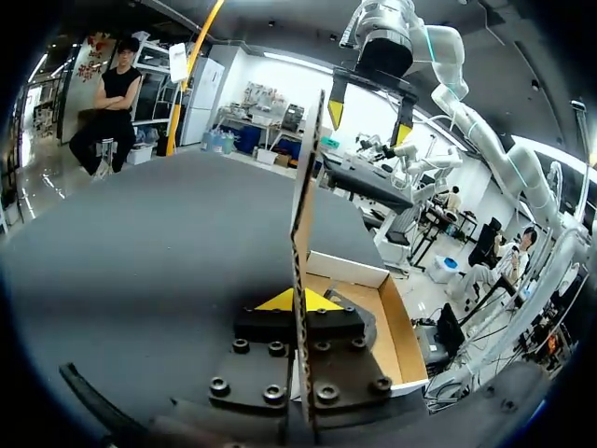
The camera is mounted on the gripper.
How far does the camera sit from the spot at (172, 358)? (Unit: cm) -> Its depth is about 11.4 cm.
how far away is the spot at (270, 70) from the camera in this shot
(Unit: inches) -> That's 150.3 in.
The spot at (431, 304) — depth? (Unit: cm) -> Roughly 155.6 cm.
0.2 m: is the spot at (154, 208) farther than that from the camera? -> Yes
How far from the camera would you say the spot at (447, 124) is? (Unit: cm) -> The spot at (447, 124) sits about 373.2 cm away.
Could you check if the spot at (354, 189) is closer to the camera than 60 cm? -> No
